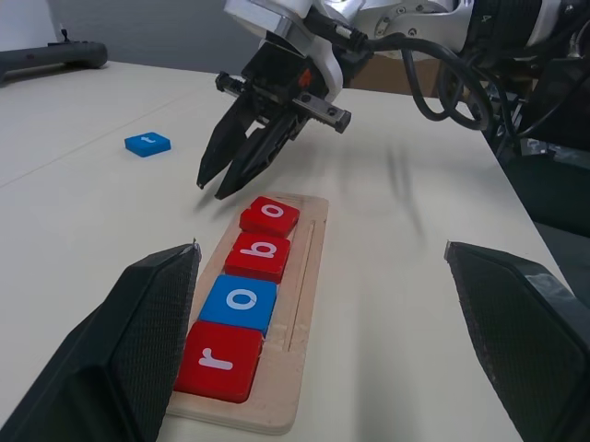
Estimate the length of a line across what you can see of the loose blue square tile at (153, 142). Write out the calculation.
Physical size ≈ 3.8 cm
Edge pixels: (127, 149), (168, 139)
Apparent size = sqrt((168 - 127)^2 + (149 - 139)^2) = 42 px
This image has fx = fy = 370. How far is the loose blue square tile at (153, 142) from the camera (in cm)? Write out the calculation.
Depth = focal length * physical size / apparent size = 370 * 3.8 / 42 = 33.5 cm
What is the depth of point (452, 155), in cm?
37.3
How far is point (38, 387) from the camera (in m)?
0.056
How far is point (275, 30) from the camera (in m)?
0.187
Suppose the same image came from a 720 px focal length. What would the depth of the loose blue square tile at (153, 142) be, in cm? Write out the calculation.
Depth = focal length * physical size / apparent size = 720 * 3.8 / 42 = 65.1 cm
